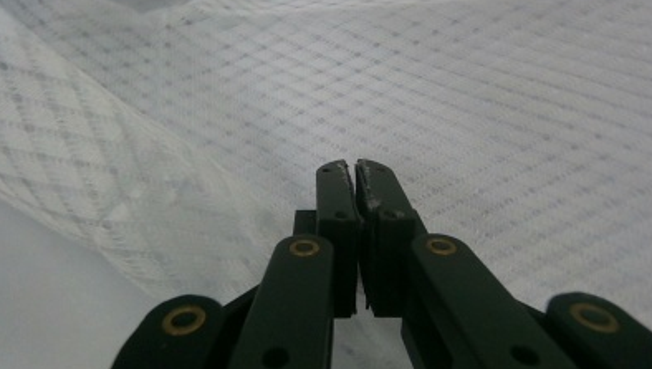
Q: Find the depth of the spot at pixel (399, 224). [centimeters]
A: Approximately 8 centimeters.
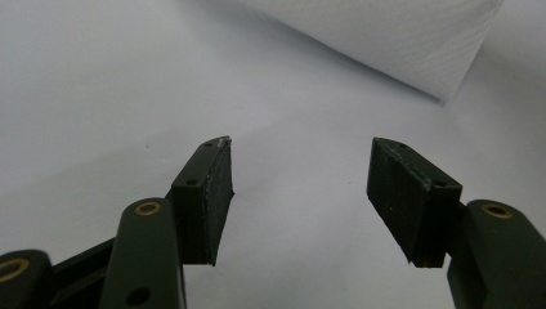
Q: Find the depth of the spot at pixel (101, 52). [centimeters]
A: Approximately 16 centimeters.
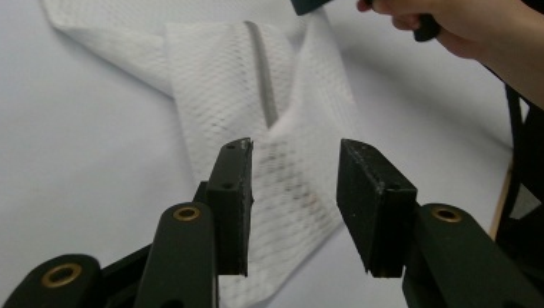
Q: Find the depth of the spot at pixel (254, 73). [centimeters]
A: Approximately 26 centimeters.
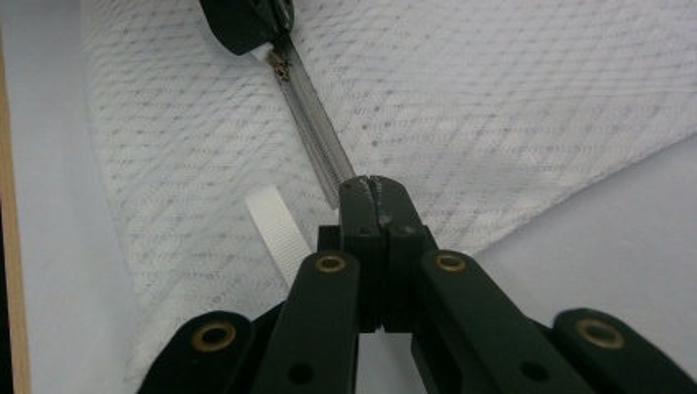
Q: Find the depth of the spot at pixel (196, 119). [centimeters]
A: Approximately 15 centimeters.
